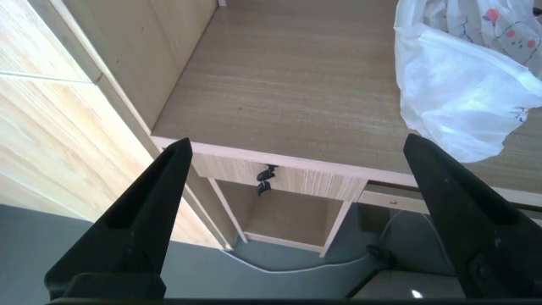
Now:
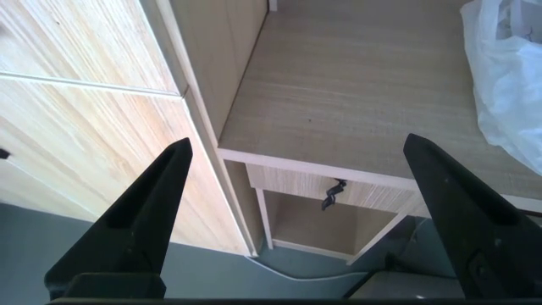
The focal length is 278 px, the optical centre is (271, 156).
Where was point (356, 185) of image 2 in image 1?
[289, 170]
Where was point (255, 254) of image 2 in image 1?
[229, 247]
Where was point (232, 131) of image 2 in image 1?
[165, 120]
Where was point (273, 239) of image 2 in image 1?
[244, 232]
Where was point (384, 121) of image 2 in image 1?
[312, 108]
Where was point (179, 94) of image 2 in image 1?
[90, 81]
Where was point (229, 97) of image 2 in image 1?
[163, 87]
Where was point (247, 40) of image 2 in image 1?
[186, 34]
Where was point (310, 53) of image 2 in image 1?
[251, 46]
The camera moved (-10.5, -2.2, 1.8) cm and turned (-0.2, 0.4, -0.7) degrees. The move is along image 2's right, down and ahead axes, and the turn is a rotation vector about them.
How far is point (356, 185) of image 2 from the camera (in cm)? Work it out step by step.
In image 1: (289, 170)
Lens distortion: small
Corrected for the turn = (289, 170) rotated by (0.2, -0.4, 0.7) degrees = (287, 169)
Shift in x = 287 - 356 = -69 px
Pixels from centre = 287 - 271 = 16 px
Depth = (focal length * move right - pixels from centre * move ahead) / shift = (278 * (-10.5) - 16 * 1.8) / (-69) = (-2919 - 28.8) / (-69) = -2947.8 / (-69) = 42.7 cm
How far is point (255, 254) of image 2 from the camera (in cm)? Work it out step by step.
In image 1: (229, 247)
Lens distortion: small
Corrected for the turn = (229, 247) rotated by (0.2, -0.4, 0.7) degrees = (226, 245)
Shift in x = 226 - 255 = -29 px
Pixels from centre = 226 - 271 = -45 px
Depth = (focal length * move right - pixels from centre * move ahead) / shift = (278 * (-10.5) - (-45) * 1.8) / (-29) = (-2919 - (-81)) / (-29) = -2838 / (-29) = 97.9 cm
